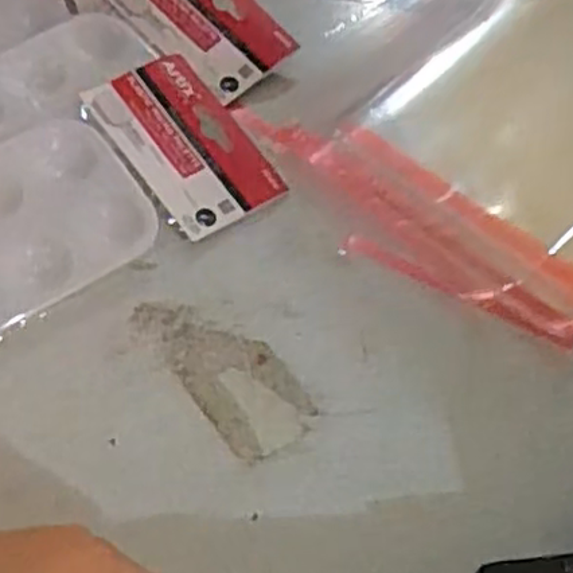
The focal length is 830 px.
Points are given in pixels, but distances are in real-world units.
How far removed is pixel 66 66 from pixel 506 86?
24.7 cm

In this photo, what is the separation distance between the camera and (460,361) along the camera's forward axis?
39.2cm

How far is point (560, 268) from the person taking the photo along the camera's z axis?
1.381 ft

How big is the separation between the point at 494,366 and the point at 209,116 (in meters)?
0.201

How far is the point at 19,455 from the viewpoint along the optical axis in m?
0.354

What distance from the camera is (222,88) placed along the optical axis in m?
0.479

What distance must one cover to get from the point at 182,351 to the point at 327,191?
122 mm

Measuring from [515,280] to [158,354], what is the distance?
0.181 meters

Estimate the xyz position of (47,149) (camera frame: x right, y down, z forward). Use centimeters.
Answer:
(-11.8, -6.7, 42.3)

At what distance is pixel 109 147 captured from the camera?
0.428 metres

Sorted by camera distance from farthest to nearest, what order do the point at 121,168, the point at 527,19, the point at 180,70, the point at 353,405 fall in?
the point at 527,19, the point at 180,70, the point at 121,168, the point at 353,405

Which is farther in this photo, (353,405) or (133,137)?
(133,137)

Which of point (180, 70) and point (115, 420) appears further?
point (180, 70)

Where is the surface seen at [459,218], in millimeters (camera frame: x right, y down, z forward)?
(91, -35, 438)

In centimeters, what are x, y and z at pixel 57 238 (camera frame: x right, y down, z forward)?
(-10.9, -2.2, 40.3)

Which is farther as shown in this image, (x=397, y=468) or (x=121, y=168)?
(x=121, y=168)

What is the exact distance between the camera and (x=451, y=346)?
39.7cm

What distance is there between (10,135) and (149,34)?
0.105 metres

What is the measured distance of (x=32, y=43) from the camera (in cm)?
46.3

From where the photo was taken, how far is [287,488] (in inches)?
13.90

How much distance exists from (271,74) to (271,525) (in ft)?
0.862

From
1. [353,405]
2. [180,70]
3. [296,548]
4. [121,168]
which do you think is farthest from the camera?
[180,70]

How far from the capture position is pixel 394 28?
529mm
